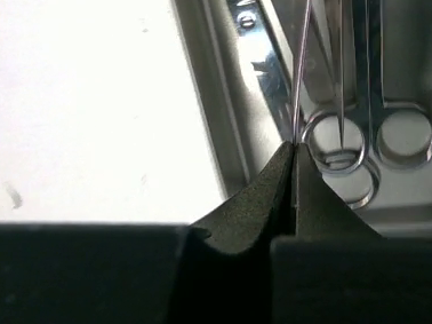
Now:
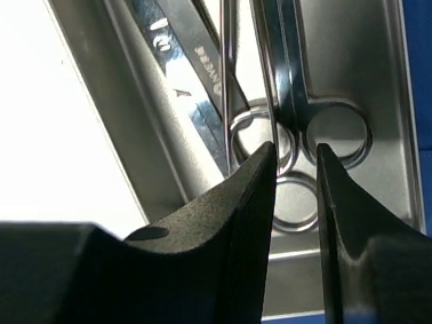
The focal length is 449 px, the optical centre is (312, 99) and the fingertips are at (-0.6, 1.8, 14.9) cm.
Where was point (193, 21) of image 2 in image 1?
out of view
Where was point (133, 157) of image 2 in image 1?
[214, 128]
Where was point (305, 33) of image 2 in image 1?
[387, 38]
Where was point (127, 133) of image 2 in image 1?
[209, 103]
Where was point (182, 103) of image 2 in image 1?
[257, 77]
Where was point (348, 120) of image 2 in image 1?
[416, 122]
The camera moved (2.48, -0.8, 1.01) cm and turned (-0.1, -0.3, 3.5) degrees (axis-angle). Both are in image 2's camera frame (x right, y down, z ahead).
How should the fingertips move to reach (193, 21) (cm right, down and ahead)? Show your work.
Match in image 1: out of view, so can't triangulate
Estimated depth ~ 14.1 cm
Right of the camera = (x - centre x) * depth / focal length = (193 - 312) * 14.1 / 449 = -3.7 cm
Down from the camera = (y - centre y) * depth / focal length = (21 - 99) * 14.1 / 449 = -2.4 cm
From the fingertips = (right, down, depth) - fingertips = (-3.7, -2.4, 14.1) - (-0.6, 1.8, 14.9) = (-3.1, -4.2, -0.8) cm
Between the fingers? no
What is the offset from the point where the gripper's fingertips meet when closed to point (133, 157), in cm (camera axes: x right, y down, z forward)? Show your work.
Match in image 1: (214, 128)
Lens distortion: small
Without the rotation = (214, 128) rotated by (0.1, 0.3, -3.5) degrees = (218, 133)
Disparity in x = 218 - 133 = 85 px
Pixels from centre = 218 - 312 = -94 px
Depth = (focal length * move right - pixels from centre * move ahead) / disparity = (449 * 2.48 - (-94) * 1.01) / 85 = (1113.52 - (-94.94)) / 85 = 1208.46 / 85 = 14.2 cm
Right of the camera = (x - centre x) * depth / focal length = (133 - 312) * 14.2 / 449 = -5.7 cm
Down from the camera = (y - centre y) * depth / focal length = (157 - 99) * 14.2 / 449 = 1.8 cm
From the fingertips = (right, down, depth) - fingertips = (-5.7, 1.8, 14.2) - (-0.6, 1.8, 14.9) = (-5.1, 0.0, -0.7) cm
Between the fingers? no
